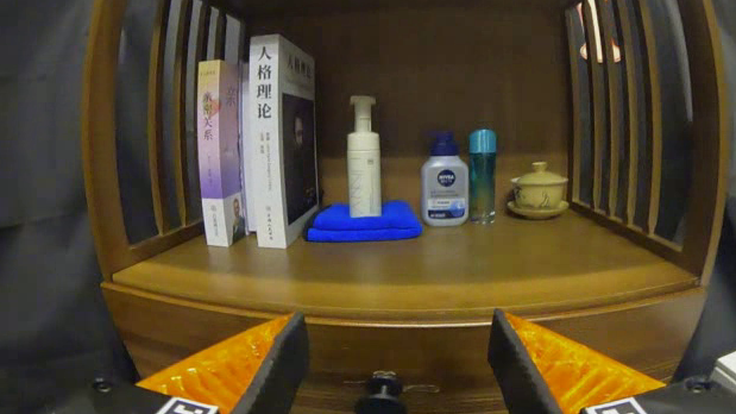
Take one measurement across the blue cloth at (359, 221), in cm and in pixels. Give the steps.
Physical size ≈ 12.5 cm
Endpoints: (311, 224), (417, 218)
Size in the image = √((417 - 311)² + (224 - 218)²) = 106 px
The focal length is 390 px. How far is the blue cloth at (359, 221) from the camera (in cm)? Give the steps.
Depth = focal length · physical size / size in the image = 390 · 12.5 / 106 = 46.0 cm
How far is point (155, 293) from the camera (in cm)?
27.6
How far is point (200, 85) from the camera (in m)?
0.389
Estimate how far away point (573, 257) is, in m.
0.353
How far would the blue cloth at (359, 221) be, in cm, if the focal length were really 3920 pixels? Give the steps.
Depth = focal length · physical size / size in the image = 3920 · 12.5 / 106 = 462.3 cm
